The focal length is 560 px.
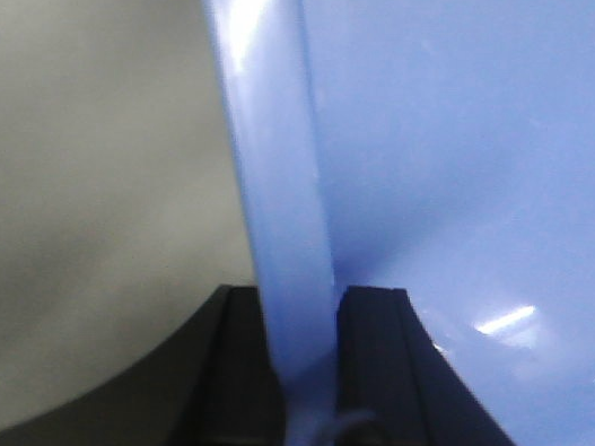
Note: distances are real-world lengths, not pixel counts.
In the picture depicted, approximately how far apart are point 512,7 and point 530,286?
7.5 centimetres

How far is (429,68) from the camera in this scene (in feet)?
0.404

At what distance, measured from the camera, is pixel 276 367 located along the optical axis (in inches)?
3.53

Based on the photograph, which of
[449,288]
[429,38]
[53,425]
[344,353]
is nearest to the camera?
[53,425]

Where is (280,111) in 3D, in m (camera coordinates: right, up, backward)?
(-0.003, 0.017, -0.083)

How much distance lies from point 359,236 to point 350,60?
4.3 centimetres

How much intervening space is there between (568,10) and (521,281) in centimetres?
7.0

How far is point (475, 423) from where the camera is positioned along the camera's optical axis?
0.074 meters

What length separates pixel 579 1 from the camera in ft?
0.401

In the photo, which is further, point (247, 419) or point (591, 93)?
point (591, 93)

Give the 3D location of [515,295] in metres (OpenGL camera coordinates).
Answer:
(0.060, -0.020, -0.156)

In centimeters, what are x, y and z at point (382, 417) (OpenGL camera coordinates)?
(1.1, -2.5, -7.3)

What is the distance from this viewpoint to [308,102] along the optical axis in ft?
0.372

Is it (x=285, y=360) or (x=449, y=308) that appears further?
(x=449, y=308)

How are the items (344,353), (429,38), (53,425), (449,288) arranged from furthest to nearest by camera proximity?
1. (449,288)
2. (429,38)
3. (344,353)
4. (53,425)

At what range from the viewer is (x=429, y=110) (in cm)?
12.7

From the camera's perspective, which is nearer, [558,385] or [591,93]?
[591,93]

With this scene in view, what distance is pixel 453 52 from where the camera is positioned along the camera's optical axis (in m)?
0.123

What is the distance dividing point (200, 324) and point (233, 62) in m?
0.045

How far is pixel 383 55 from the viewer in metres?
0.120

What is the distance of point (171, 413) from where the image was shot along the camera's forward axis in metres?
0.068

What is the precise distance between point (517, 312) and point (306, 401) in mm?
89

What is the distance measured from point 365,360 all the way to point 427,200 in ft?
0.205
